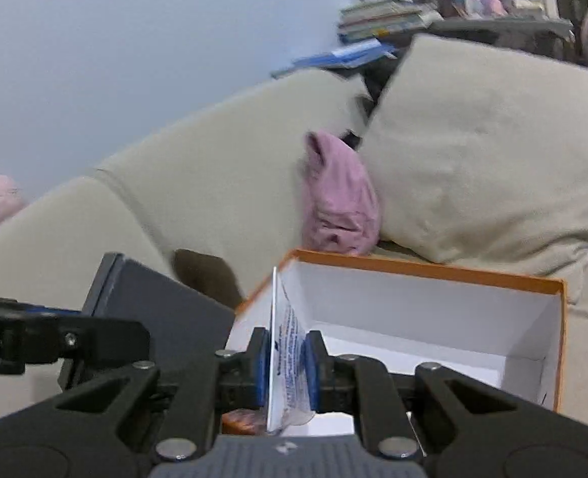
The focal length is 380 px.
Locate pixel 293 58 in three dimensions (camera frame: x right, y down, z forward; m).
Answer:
(-0.002, -0.489, 0.941)

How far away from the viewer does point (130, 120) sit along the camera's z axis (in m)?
0.625

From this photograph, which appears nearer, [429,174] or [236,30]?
[429,174]

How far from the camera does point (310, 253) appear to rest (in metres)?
0.422

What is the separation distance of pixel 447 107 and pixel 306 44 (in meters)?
0.618

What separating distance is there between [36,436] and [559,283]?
14.33 inches

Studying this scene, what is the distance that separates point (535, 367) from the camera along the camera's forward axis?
0.325 metres

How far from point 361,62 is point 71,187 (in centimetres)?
64.9

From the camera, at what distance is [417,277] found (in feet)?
1.171

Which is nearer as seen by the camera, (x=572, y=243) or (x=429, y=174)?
(x=572, y=243)

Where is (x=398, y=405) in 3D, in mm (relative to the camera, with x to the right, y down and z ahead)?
(21, 33, 67)

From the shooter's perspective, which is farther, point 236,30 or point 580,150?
point 236,30

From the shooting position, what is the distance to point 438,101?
52.2cm

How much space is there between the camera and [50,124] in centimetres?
50.7

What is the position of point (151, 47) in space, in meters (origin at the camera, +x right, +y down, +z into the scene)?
(-0.278, -0.376, 0.634)

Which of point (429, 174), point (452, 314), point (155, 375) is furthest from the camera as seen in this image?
point (429, 174)

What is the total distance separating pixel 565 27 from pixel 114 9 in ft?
3.674

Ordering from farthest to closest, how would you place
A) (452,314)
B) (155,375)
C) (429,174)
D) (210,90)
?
(210,90) > (429,174) > (452,314) > (155,375)

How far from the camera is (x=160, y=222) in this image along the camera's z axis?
1.386 ft

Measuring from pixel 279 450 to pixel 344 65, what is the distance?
0.834m

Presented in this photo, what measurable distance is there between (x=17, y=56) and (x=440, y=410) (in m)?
0.687

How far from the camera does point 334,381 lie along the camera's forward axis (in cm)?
8.9

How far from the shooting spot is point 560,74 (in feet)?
1.426
